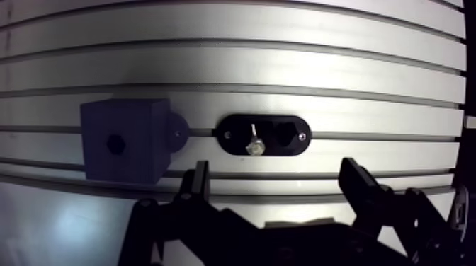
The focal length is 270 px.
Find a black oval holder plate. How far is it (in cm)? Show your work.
Position in the image: (280, 129)
Endpoints: (213, 134), (311, 136)
Size in the image = √((311 - 213)² + (136 - 134)²) = 98 px
Physical size ≈ 10.8 cm
Depth = focal length × physical size / size in the image = 270 × 10.8 / 98 = 29.8 cm
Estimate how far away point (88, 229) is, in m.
0.32
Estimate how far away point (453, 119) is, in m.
0.30
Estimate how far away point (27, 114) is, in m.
0.30
